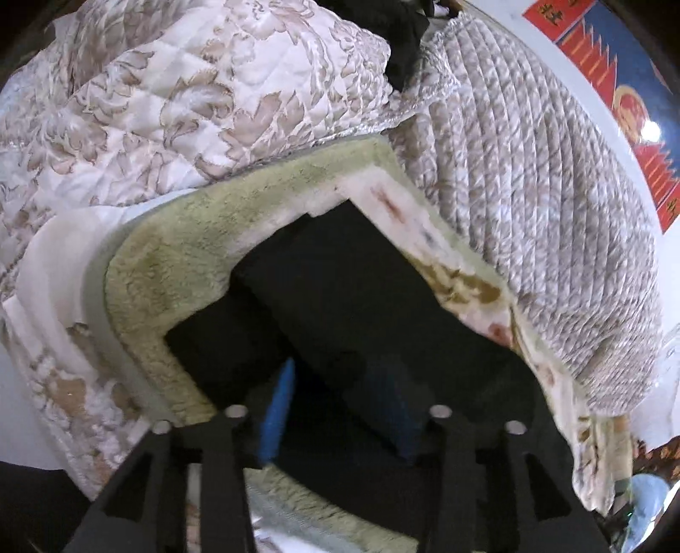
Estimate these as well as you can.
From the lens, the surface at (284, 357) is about 4.8 inches away.
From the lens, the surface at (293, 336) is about 4.9 inches away.
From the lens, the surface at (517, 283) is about 18.5 inches away.
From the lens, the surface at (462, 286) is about 12.7 inches away.
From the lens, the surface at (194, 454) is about 2.4 inches away.
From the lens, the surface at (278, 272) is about 5.6 inches away.
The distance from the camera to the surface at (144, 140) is 4.7 inches.
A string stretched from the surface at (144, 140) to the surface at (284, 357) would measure 6.6 inches.
